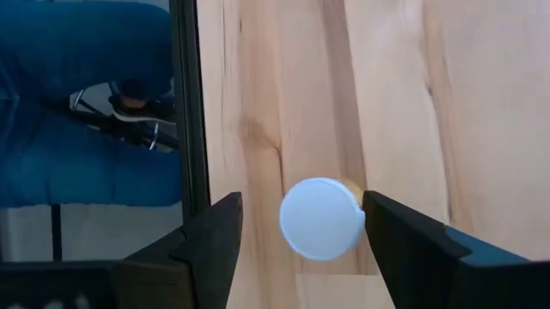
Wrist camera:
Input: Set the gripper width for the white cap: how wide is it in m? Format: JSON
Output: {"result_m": 0.027}
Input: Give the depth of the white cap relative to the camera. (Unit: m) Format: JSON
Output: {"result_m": 0.090}
